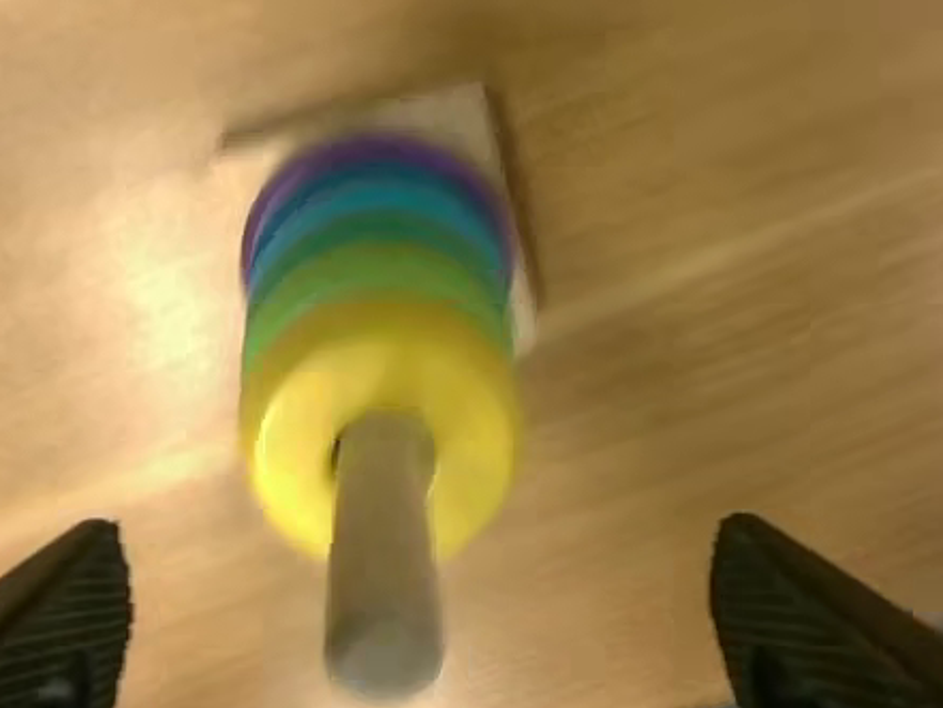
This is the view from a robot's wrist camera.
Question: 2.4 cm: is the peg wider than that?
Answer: No.

